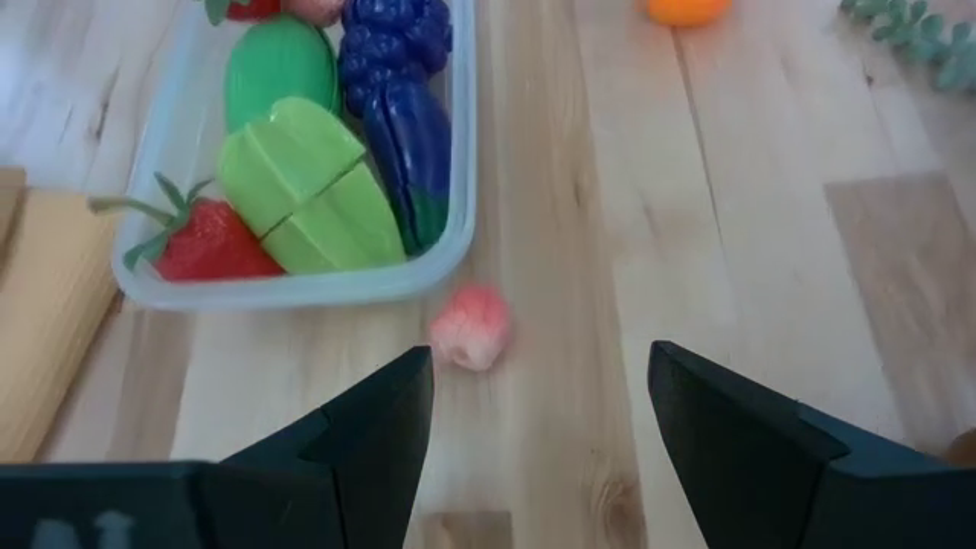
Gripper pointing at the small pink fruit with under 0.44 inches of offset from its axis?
no
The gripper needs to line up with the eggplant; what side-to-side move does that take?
left: 1.7 inches
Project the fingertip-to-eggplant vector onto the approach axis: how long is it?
3.8 inches
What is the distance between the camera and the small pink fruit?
6.7 inches
